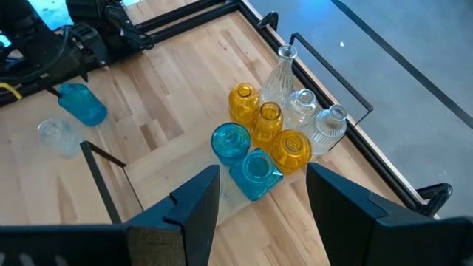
Out of the amber vase @ (x=267, y=126) and the teal-blue vase @ (x=256, y=176), which is farther from where the gripper's fingertips are?
=> the amber vase
right or left: gripper position relative to the amber-yellow vase @ (x=291, y=148) in the photo?
=> left
